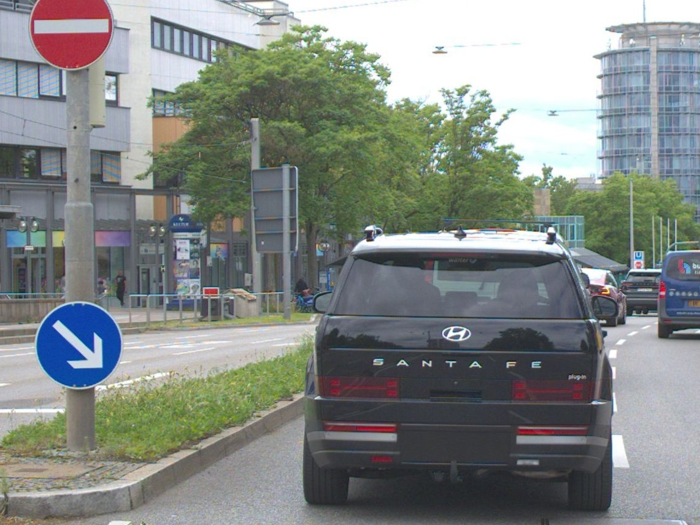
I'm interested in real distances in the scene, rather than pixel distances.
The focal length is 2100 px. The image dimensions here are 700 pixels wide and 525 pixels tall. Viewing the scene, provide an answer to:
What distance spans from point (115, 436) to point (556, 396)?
425cm

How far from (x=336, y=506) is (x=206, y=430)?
361 centimetres

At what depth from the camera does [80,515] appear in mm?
12260

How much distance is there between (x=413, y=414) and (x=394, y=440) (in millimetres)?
179

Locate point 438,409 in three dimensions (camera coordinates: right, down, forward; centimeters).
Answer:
(49, 81, 1160)

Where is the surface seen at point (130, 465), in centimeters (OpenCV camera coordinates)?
(-146, 135, 1406)

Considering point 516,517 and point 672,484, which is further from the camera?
point 672,484

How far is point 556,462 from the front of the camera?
11582 mm

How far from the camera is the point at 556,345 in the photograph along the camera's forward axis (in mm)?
11620

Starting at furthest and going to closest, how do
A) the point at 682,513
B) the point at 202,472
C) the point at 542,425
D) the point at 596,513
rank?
1. the point at 202,472
2. the point at 682,513
3. the point at 596,513
4. the point at 542,425

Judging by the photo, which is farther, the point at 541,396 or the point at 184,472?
the point at 184,472

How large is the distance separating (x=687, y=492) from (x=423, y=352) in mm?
3574

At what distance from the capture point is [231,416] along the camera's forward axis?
17.2m

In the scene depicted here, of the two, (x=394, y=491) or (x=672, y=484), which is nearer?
(x=394, y=491)

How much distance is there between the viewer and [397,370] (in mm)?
11647

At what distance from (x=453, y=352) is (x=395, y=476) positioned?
0.76 m

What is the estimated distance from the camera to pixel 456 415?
450 inches

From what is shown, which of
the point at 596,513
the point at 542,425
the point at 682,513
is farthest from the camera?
the point at 682,513

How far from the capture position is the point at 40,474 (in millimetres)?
13394

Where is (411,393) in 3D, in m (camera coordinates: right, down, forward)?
(0.34, 0.72, 11.68)

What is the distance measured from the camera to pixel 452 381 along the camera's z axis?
11624mm

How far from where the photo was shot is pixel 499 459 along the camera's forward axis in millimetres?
11654

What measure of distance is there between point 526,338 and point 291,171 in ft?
210
